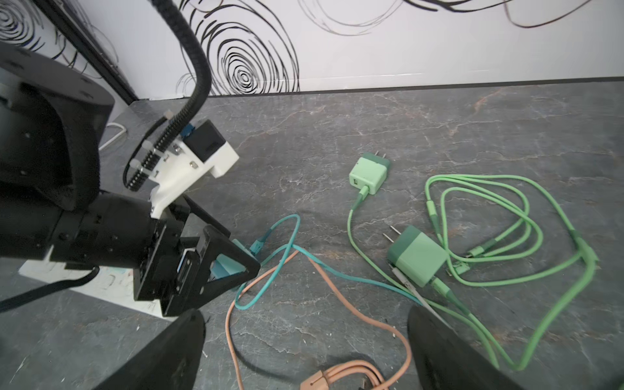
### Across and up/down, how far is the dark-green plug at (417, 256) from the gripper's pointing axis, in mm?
Right by 113 mm, then down by 66 mm

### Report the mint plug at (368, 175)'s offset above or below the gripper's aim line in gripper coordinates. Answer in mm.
Down by 23 mm

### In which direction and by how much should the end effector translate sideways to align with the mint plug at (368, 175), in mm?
Right by 82 mm

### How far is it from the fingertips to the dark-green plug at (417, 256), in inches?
Roughly 6.8 in

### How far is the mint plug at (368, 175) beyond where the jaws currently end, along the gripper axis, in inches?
Roughly 8.4 in

